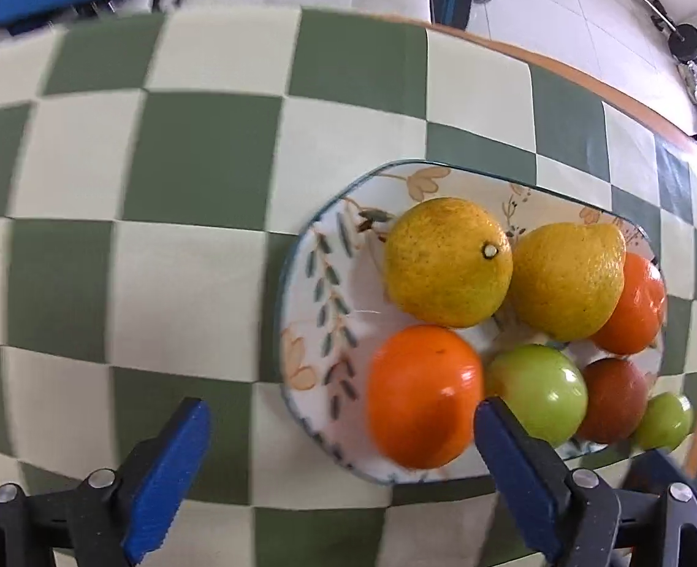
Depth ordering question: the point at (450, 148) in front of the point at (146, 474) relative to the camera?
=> no
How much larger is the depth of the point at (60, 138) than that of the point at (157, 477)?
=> 83 mm
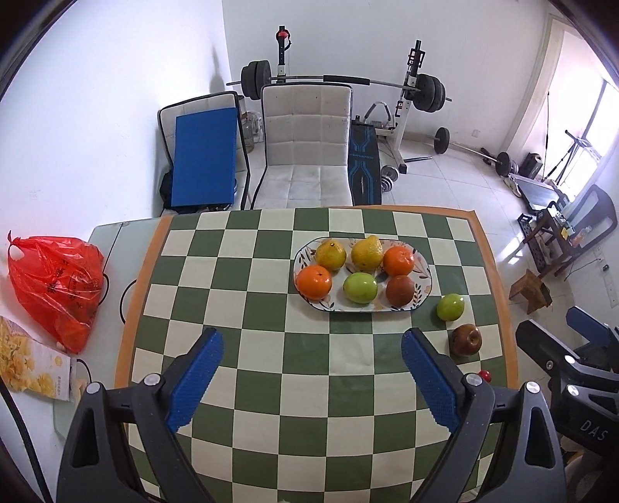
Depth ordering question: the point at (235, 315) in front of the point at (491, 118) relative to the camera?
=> yes
